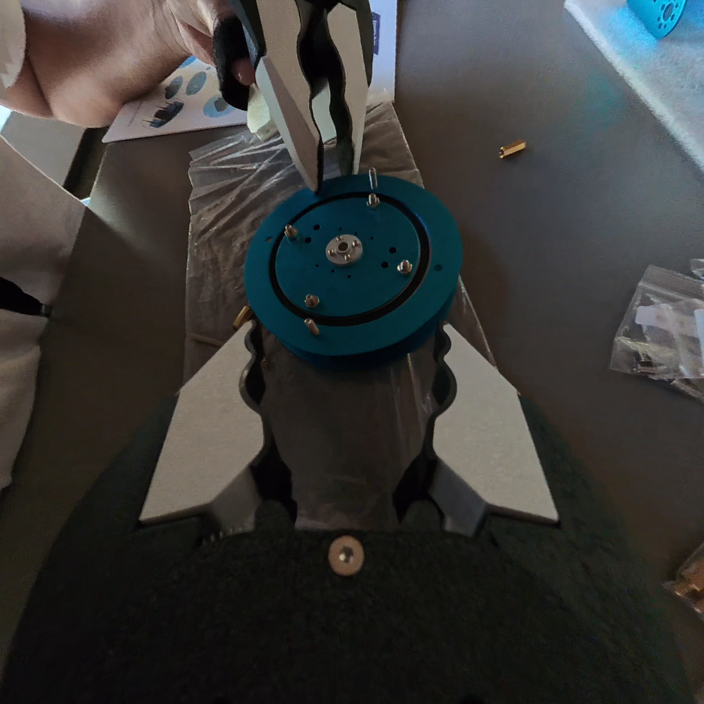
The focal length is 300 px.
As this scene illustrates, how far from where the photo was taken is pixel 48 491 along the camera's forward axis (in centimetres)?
16.6

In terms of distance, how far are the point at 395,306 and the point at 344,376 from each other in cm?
4.7

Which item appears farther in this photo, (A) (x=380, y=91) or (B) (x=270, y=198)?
(A) (x=380, y=91)

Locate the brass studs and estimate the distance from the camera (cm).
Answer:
(404, 266), 14.8 cm

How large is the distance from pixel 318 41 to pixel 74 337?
0.814 feet

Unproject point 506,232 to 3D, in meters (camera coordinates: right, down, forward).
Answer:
(0.094, -0.073, 0.181)

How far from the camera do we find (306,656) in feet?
0.130

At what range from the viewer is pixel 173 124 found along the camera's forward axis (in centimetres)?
28.5

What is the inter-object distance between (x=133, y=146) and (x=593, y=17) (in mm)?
409

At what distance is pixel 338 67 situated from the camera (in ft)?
0.581

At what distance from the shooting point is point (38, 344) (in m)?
0.209

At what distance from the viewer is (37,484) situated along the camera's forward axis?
0.554 ft

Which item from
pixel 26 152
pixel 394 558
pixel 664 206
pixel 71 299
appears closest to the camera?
pixel 394 558

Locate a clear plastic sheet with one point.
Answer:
(228, 183)

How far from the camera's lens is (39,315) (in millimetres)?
215

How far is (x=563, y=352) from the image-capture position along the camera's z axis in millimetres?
149

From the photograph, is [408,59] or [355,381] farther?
[408,59]

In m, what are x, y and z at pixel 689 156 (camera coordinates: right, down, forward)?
(0.203, -0.118, 0.178)

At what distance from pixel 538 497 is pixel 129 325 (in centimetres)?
24.3
